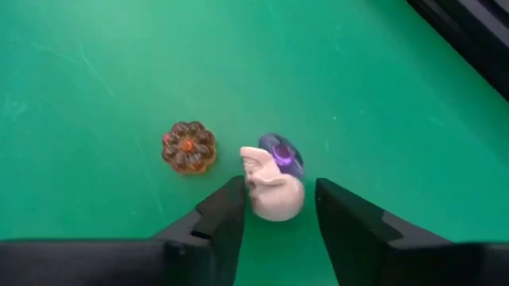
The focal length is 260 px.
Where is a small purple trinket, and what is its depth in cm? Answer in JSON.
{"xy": [273, 142], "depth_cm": 11.5}
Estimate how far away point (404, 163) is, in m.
0.12
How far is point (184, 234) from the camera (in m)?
0.06
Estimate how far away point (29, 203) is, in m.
0.11
